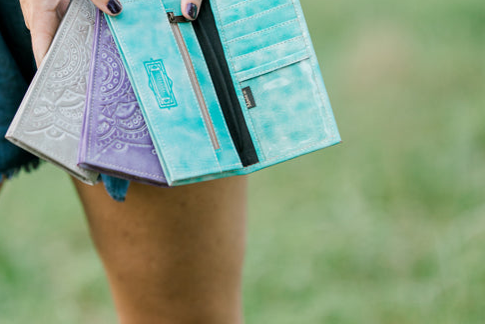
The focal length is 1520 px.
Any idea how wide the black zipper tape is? That'd be about 0.02 m.
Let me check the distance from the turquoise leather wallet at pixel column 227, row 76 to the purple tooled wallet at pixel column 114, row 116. Estimated: 0.13 m.
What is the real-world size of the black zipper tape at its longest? 0.17 m, roughly.
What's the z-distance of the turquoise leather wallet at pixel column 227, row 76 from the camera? It's about 1.56 m away.
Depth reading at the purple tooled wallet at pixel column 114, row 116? It's about 1.50 m away.
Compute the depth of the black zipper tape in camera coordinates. The camera is 1.56 m from the black zipper tape.
